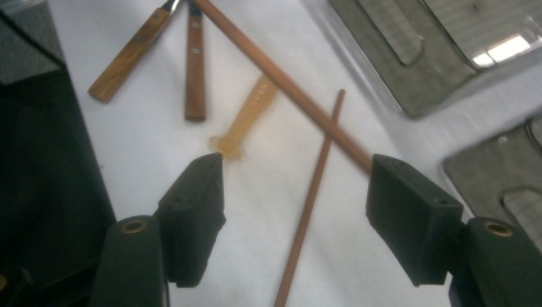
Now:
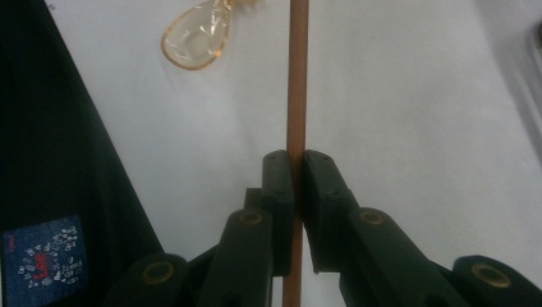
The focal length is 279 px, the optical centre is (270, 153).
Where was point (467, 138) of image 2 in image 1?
hidden
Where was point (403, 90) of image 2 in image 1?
[352, 212]
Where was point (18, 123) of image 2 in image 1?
[58, 247]
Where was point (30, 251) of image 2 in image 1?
out of view
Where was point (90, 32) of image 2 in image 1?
[125, 182]
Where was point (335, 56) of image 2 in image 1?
[299, 190]
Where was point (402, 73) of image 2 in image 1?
[350, 200]
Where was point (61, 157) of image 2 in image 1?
[87, 275]
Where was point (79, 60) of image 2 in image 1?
[115, 202]
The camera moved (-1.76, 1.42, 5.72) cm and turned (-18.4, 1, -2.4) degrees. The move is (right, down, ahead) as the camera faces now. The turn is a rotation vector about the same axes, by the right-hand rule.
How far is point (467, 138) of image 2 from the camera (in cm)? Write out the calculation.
Same point in image 1: hidden, so can't triangulate
Estimated depth ≈ 15.9 cm
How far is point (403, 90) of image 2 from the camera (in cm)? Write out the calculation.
Same point in image 1: (352, 212)
Lens distortion: small
Without the rotation = (352, 212) rotated by (18.4, -1, 2.4) degrees = (345, 125)
Disparity in x = 345 - 403 = -58 px
Pixels from centre = 345 - 270 = 75 px
Depth = (focal length · move right - pixels from centre · move ahead) / disparity = (279 · (-1.76) - 75 · 5.72) / (-58) = (-491.04 - 429) / (-58) = -920.04 / (-58) = 15.9 cm
